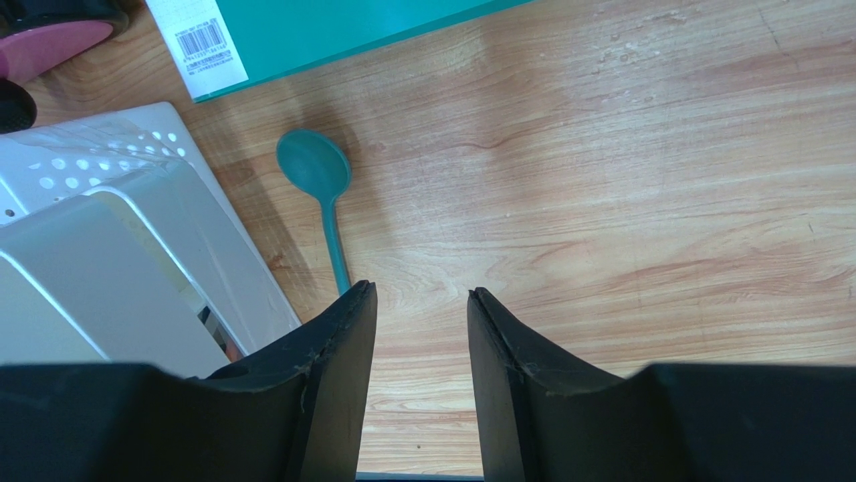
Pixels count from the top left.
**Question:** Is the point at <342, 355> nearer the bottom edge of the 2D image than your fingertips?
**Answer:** Yes.

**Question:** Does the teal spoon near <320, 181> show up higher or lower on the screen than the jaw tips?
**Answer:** The teal spoon near <320, 181> is higher in the photo.

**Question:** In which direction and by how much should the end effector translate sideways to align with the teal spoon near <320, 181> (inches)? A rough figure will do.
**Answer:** Probably 2 in to the left.

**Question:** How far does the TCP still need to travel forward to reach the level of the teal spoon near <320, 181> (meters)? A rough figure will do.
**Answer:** 0.10 m or so.

